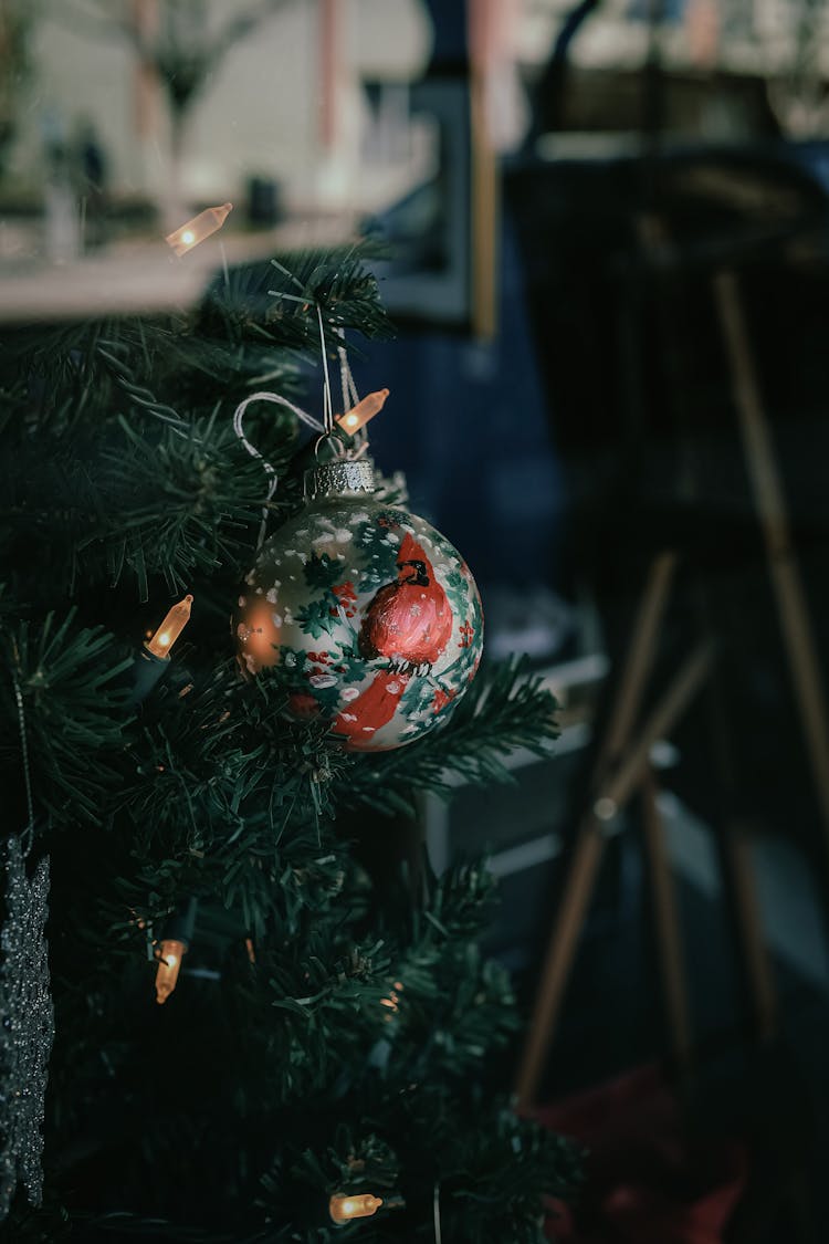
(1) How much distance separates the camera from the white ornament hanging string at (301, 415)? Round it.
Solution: 49 cm
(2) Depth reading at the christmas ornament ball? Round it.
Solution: 45 cm
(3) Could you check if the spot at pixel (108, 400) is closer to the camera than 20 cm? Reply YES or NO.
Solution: NO
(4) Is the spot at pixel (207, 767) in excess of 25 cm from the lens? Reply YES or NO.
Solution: YES
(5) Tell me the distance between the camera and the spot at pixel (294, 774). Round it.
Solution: 46 cm
